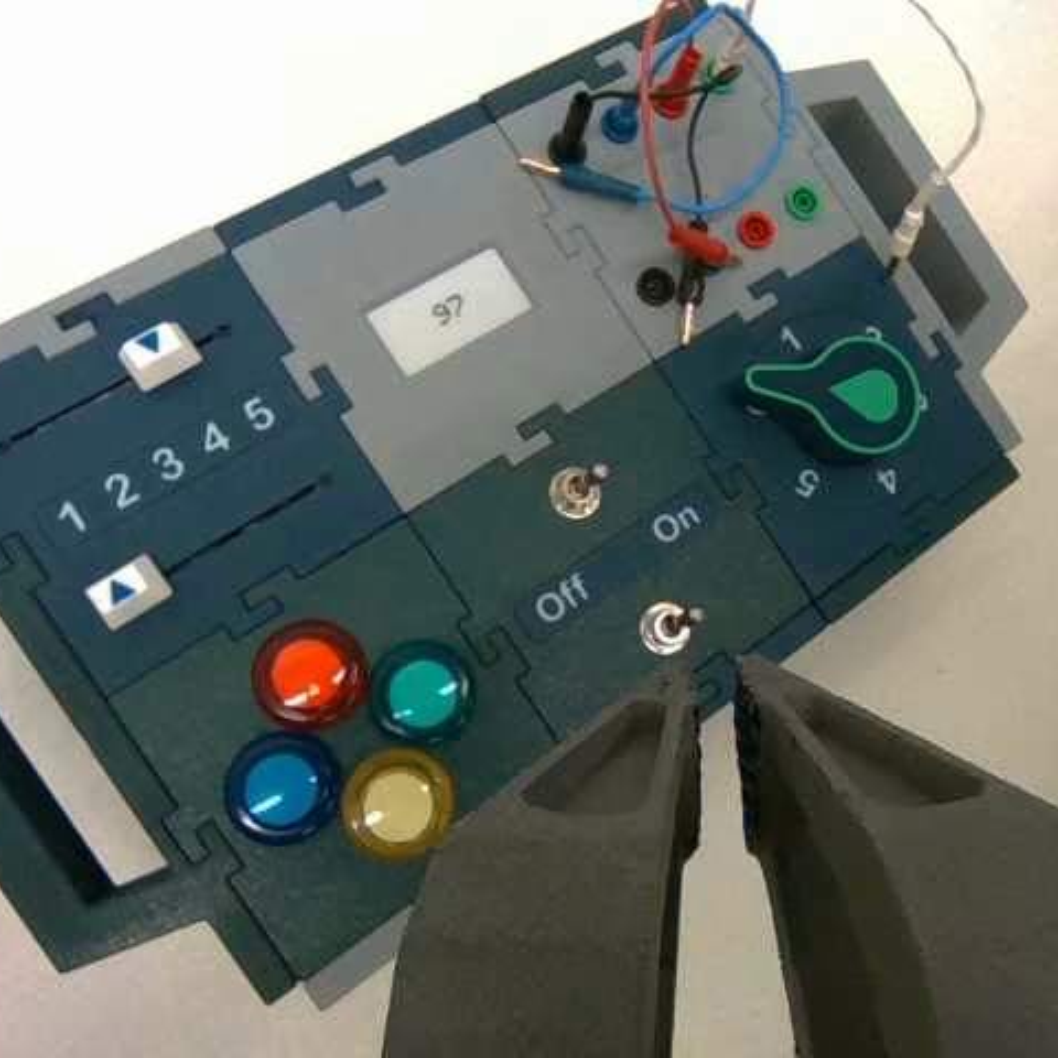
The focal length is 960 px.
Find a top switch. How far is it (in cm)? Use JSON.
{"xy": [157, 353], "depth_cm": 27.9}
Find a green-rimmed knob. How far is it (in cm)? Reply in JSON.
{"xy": [845, 395], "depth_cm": 32.8}
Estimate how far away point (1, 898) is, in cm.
30.7
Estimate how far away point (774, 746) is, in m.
0.114
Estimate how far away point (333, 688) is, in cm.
28.3
